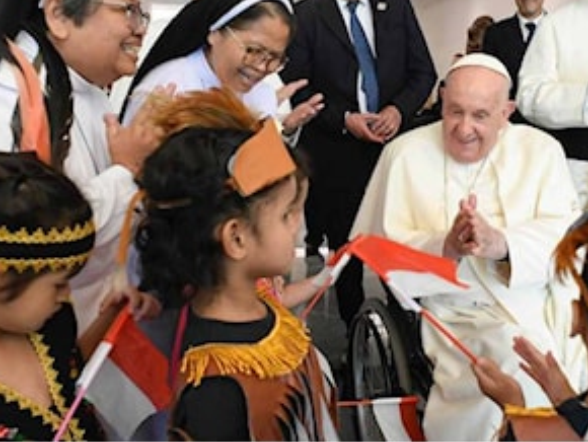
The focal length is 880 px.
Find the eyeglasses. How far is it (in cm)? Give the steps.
Location: (258, 55)
Opposite edges: (226, 29), (282, 67)
Size in the image = sqrt((282 - 226)^2 + (67 - 29)^2) = 68 px
True size ≈ 13.3 cm
Distance = focal length * true size / size in the image = 880 * 13.3 / 68 = 172.1 cm
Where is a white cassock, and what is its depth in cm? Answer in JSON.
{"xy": [586, 55], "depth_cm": 220.6}
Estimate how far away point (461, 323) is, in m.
1.727
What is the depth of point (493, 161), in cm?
184.5
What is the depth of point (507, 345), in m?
1.643
